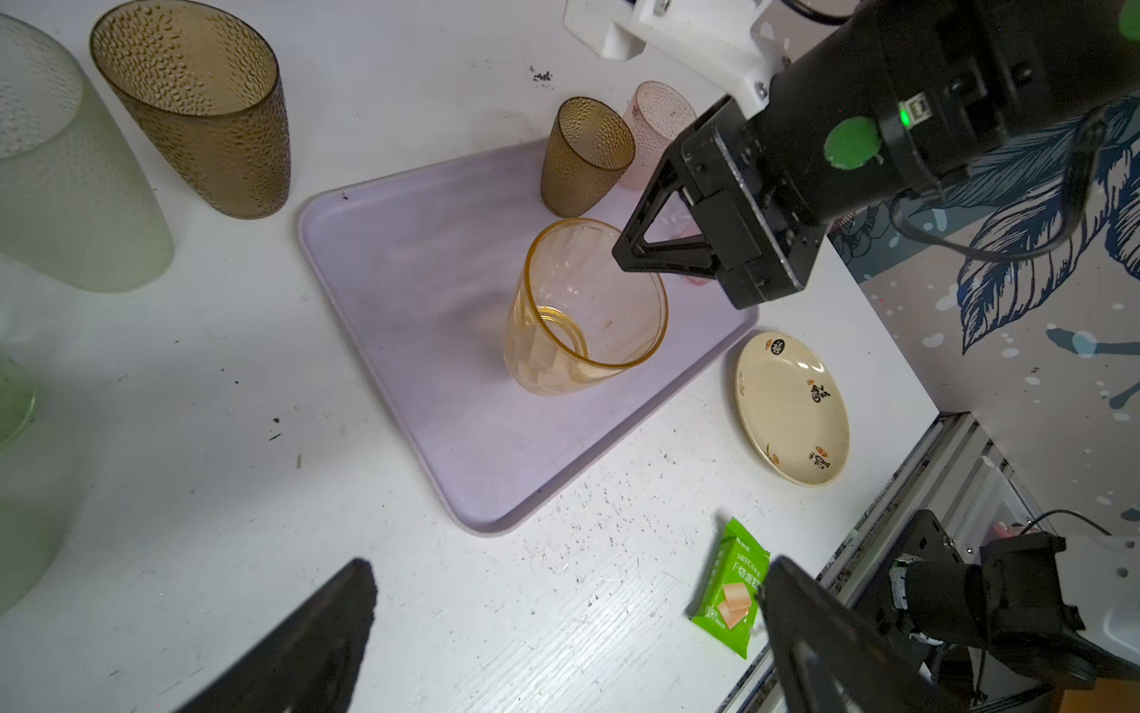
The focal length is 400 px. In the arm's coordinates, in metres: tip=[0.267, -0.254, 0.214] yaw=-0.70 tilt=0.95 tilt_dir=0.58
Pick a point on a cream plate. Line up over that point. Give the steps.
Cream plate: at (789, 402)
Where the gripper would land: (448, 557)
Gap right in the picture: about 0.341 m
Gap up in the picture: about 0.134 m
Picture right, in the arm's axes = (cos(yaw), sin(yaw)) = (cos(-0.70), sin(-0.70)) = (0.765, -0.644)
Picture up, in the arm's axes = (-sin(yaw), cos(yaw)) = (0.644, 0.765)
Move = gap right * picture right + gap up * picture up = 0.341 * (0.765, -0.644) + 0.134 * (0.644, 0.765) = (0.347, -0.117) m
New position = tip + move = (0.267, -0.254) + (0.347, -0.117) = (0.614, -0.371) m
Distance to move = sqrt(0.347^2 + (-0.117)^2) = 0.366 m
Lined up already (within 0.02 m)? 0.366 >= 0.02, so no
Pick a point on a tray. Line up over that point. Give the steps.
Tray: at (417, 241)
Where the gripper would land: (448, 557)
Gap right in the picture: about -0.049 m
Gap up in the picture: about 0.219 m
Picture right, in the arm's axes = (cos(yaw), sin(yaw)) = (cos(-0.70), sin(-0.70)) = (0.765, -0.644)
Picture up, in the arm's axes = (-sin(yaw), cos(yaw)) = (0.644, 0.765)
Move = gap right * picture right + gap up * picture up = -0.049 * (0.765, -0.644) + 0.219 * (0.644, 0.765) = (0.104, 0.199) m
New position = tip + move = (0.267, -0.254) + (0.104, 0.199) = (0.371, -0.055) m
Distance to move = sqrt(0.104^2 + 0.199^2) = 0.225 m
Lined up already (within 0.02 m)? 0.225 >= 0.02, so no
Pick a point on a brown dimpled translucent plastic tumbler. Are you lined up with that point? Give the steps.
Brown dimpled translucent plastic tumbler: at (187, 65)
Where the gripper would land: (448, 557)
Gap right in the picture: about -0.190 m
Gap up in the picture: about 0.254 m
Picture right, in the arm's axes = (cos(yaw), sin(yaw)) = (cos(-0.70), sin(-0.70)) = (0.765, -0.644)
Picture up, in the arm's axes = (-sin(yaw), cos(yaw)) = (0.644, 0.765)
Move = gap right * picture right + gap up * picture up = -0.190 * (0.765, -0.644) + 0.254 * (0.644, 0.765) = (0.018, 0.317) m
New position = tip + move = (0.267, -0.254) + (0.018, 0.317) = (0.285, 0.063) m
Distance to move = sqrt(0.018^2 + 0.317^2) = 0.318 m
Lined up (within 0.02 m)? 0.318 >= 0.02, so no
